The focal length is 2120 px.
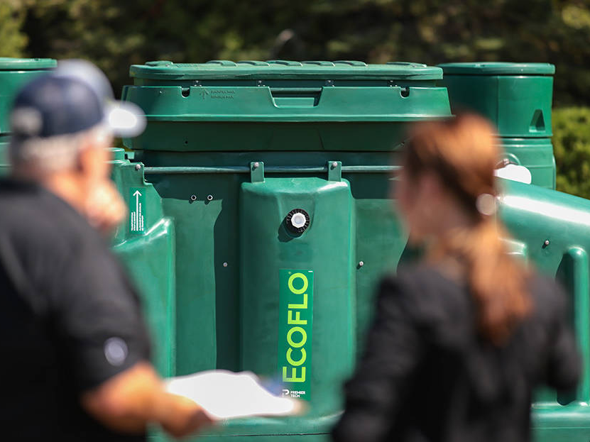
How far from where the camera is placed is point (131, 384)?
3.88 m

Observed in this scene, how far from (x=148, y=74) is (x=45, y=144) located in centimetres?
427

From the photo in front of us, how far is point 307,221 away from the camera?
8.06 metres

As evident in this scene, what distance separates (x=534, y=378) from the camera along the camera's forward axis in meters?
4.25

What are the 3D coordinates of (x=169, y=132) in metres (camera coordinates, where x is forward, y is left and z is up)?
(8.18, 0.48, 0.34)

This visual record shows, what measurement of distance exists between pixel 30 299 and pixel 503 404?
97 centimetres

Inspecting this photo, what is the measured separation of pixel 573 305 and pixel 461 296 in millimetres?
4588

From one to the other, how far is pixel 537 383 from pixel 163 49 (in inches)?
1345

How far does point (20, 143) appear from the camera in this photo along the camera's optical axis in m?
4.02

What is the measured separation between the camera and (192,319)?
8.30 m

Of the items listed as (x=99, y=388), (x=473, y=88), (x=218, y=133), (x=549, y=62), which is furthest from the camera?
(x=549, y=62)

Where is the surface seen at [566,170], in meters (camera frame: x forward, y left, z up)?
(24.31, -3.11, 0.58)

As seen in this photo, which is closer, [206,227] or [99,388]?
[99,388]

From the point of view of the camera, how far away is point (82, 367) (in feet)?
12.5

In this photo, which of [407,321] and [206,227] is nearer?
[407,321]

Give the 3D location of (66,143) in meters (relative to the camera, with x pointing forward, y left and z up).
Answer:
(4.02, 0.43, 0.15)

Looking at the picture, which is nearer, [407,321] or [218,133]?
[407,321]

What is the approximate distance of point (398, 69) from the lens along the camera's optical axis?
27.1ft

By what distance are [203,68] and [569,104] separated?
93.0ft

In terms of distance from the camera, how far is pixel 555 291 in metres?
4.31

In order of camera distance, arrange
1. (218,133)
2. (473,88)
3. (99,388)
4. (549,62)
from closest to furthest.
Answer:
(99,388) → (218,133) → (473,88) → (549,62)

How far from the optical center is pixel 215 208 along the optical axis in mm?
8247

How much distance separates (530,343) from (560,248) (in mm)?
4350
